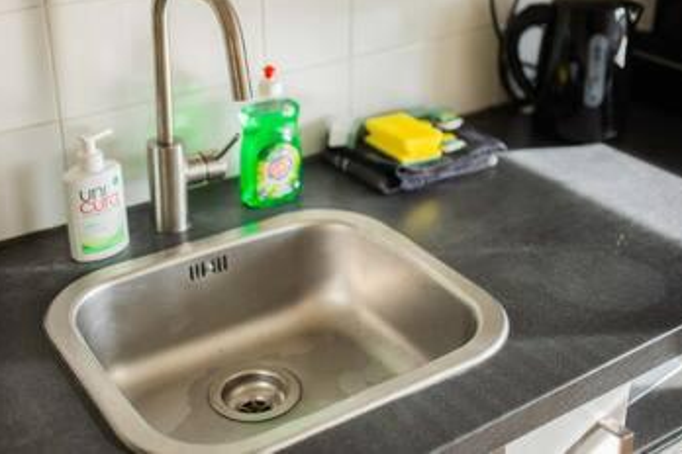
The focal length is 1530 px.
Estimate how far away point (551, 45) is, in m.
2.22
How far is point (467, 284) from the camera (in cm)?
188.8
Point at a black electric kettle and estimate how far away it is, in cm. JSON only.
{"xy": [575, 63], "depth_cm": 220.7}
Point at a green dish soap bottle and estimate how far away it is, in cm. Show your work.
Pixel: (271, 147)
Opposite edges: (269, 206), (273, 65)
Size in pixels = √((273 − 269)² + (206 − 65)²) = 141 px
True size ≈ 19.0 cm
Distance from the camera = focal length × true size ÷ size in pixels = 1530 × 19.0 ÷ 141 = 206.2 cm
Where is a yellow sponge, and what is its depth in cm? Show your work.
Pixel: (404, 137)
Opposite edges: (365, 126), (439, 147)
Size in pixels = √((439 − 365)² + (147 − 126)²) = 77 px
True size ≈ 10.9 cm
Distance from the camera = focal length × true size ÷ size in pixels = 1530 × 10.9 ÷ 77 = 216.6 cm
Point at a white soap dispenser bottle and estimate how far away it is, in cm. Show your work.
Pixel: (95, 202)
Opposite edges: (93, 136), (98, 259)
Size in pixels = √((98 − 93)² + (259 − 136)²) = 123 px
True size ≈ 15.5 cm
Distance from the camera = focal length × true size ÷ size in pixels = 1530 × 15.5 ÷ 123 = 192.8 cm
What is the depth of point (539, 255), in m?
1.96
